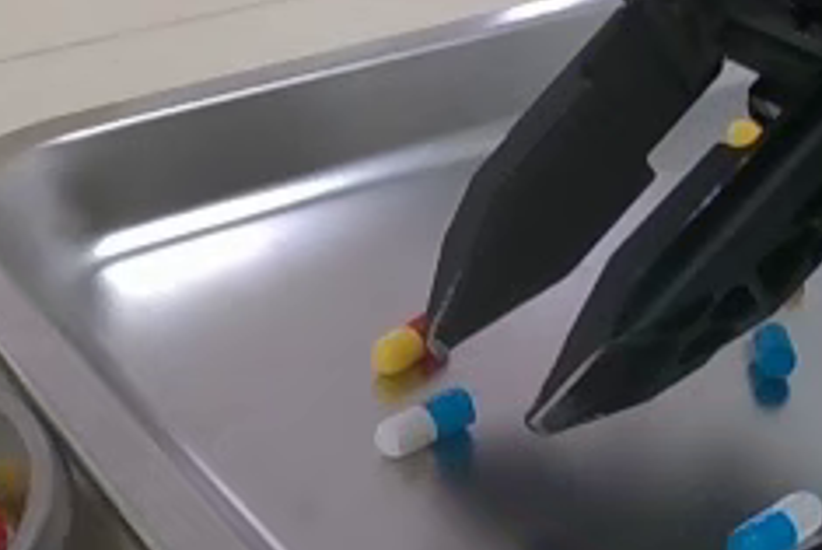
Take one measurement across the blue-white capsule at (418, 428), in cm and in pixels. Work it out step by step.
Physical span ~ 2.0 cm
Edges: (377, 447), (473, 404)
Span in the image = sqrt((473 - 377)**2 + (447 - 404)**2) = 105 px
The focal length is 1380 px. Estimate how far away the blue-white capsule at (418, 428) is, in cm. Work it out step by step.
Depth = focal length * physical span / span in the image = 1380 * 2.0 / 105 = 26.3 cm
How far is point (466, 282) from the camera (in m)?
0.234
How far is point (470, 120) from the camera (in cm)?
35.2
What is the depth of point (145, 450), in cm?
20.5
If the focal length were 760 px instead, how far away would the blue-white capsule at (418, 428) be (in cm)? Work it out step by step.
Depth = focal length * physical span / span in the image = 760 * 2.0 / 105 = 14.5 cm
